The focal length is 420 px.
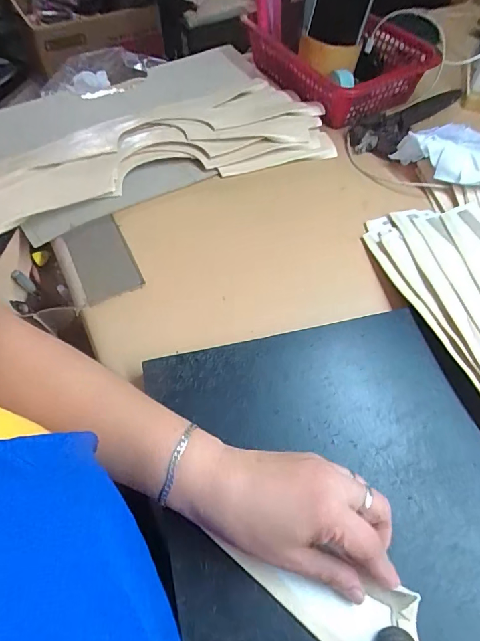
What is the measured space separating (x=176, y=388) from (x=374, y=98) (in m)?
0.484

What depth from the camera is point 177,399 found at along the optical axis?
0.352 m

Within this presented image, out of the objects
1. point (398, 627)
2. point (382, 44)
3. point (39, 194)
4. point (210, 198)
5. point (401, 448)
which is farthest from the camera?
point (382, 44)

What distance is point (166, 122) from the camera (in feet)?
1.787

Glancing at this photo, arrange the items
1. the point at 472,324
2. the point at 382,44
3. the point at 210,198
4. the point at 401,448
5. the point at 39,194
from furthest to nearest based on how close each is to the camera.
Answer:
the point at 382,44, the point at 210,198, the point at 39,194, the point at 472,324, the point at 401,448

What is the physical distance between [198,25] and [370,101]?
54.70 inches

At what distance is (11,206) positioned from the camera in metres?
0.455

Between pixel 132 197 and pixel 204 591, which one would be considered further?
pixel 132 197

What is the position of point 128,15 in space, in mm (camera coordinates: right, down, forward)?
(-282, -772, 1053)

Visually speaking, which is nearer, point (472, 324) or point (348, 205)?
point (472, 324)

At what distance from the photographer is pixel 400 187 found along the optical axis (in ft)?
1.712

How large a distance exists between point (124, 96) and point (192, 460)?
1.860 feet

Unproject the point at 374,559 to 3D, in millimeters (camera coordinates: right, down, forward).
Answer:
(83, 147, 256)

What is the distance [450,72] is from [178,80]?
1.434 feet

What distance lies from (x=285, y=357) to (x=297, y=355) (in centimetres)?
1.0

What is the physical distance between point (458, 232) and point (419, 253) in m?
0.060

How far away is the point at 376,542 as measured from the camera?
0.265m

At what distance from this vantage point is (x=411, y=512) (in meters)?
0.306

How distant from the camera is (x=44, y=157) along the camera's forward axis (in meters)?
0.507

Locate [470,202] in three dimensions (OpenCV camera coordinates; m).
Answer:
(0.263, -0.135, 0.475)

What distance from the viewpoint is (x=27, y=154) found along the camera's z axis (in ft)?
1.697

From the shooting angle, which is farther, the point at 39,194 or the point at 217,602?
the point at 39,194

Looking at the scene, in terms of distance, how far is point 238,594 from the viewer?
0.275 metres
